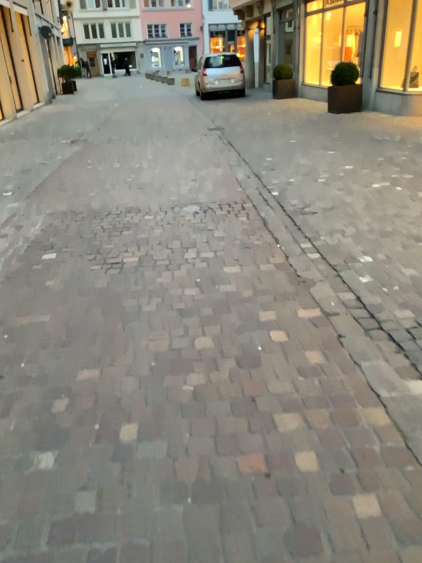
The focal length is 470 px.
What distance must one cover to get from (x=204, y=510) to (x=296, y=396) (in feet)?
2.20

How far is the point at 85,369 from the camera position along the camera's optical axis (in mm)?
2211

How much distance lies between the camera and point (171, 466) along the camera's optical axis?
1646 millimetres

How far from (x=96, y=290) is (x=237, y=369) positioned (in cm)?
124

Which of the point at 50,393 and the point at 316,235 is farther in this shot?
the point at 316,235

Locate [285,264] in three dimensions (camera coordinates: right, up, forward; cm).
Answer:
(53, 8, 327)

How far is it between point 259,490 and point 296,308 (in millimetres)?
1295

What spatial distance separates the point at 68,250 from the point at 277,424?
2476mm

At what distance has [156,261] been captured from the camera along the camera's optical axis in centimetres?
339

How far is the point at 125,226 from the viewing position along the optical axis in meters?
4.18

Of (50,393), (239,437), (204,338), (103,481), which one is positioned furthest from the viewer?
(204,338)

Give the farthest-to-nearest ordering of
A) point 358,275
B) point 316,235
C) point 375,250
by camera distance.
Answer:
1. point 316,235
2. point 375,250
3. point 358,275

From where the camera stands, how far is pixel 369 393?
1970 mm

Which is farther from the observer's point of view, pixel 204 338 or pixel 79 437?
pixel 204 338

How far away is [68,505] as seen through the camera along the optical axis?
4.98ft

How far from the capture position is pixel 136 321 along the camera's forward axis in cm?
261

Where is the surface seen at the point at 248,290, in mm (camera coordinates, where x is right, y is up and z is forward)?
(239, -93, 2904)

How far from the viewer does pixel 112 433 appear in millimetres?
1812

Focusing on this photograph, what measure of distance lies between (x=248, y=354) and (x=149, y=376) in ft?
1.60

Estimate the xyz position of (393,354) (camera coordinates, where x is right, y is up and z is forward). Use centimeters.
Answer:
(88, -38, 222)

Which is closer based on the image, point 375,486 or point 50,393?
point 375,486

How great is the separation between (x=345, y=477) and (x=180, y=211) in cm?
331

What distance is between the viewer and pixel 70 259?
3527 millimetres
